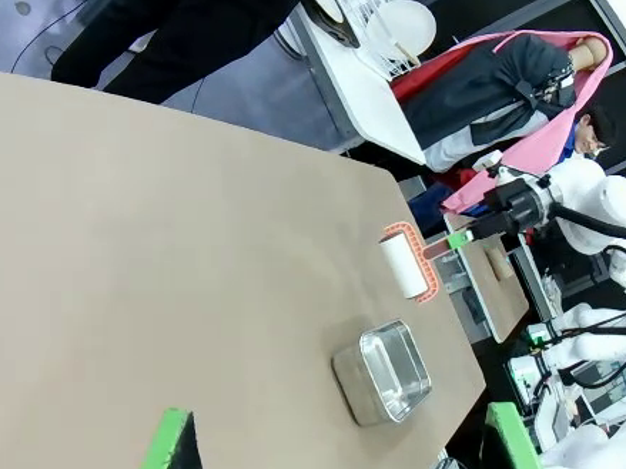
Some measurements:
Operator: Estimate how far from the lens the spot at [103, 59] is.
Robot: 1.40m.
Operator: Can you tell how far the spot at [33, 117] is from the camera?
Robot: 0.44m.
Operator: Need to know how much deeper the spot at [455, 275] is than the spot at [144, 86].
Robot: 0.89m.
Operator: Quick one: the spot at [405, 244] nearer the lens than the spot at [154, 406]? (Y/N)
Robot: N.
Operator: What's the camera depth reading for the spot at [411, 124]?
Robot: 2.10m.
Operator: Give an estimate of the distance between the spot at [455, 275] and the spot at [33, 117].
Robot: 1.95m.
